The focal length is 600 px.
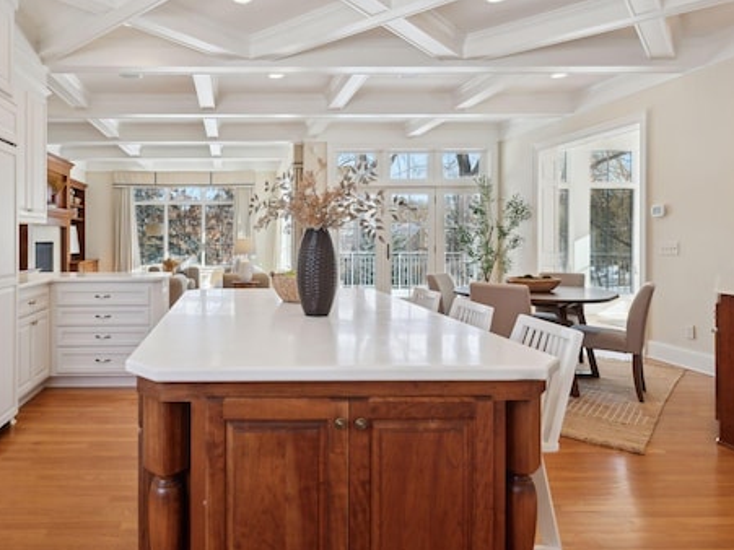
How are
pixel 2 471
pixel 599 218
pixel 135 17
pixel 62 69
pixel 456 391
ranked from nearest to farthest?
pixel 456 391
pixel 2 471
pixel 135 17
pixel 62 69
pixel 599 218

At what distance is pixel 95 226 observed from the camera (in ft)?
39.8

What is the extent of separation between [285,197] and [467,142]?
636 centimetres

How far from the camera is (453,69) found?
4914 mm

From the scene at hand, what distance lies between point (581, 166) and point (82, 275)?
595cm

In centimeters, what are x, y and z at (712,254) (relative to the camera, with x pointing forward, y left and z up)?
(496, -298, 18)

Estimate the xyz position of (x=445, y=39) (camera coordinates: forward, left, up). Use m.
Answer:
(4.53, -0.61, 1.82)

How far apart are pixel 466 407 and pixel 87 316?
4144 mm

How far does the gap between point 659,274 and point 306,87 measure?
4061 mm

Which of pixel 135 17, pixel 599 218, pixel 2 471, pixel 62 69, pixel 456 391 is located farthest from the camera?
pixel 599 218

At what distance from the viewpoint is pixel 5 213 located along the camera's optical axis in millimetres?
3448

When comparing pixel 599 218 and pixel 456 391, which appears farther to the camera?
pixel 599 218

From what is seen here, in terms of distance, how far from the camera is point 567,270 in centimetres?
762

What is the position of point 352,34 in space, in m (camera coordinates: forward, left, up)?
(4.40, 0.10, 1.79)

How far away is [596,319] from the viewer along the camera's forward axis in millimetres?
7753

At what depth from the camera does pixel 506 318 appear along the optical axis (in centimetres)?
414

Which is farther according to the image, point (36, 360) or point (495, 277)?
point (495, 277)

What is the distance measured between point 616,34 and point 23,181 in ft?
15.7

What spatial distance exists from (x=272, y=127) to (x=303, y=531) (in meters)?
7.55

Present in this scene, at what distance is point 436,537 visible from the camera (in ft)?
4.47

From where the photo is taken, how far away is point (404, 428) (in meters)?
1.37

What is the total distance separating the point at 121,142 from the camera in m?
8.31

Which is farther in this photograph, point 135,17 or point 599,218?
point 599,218
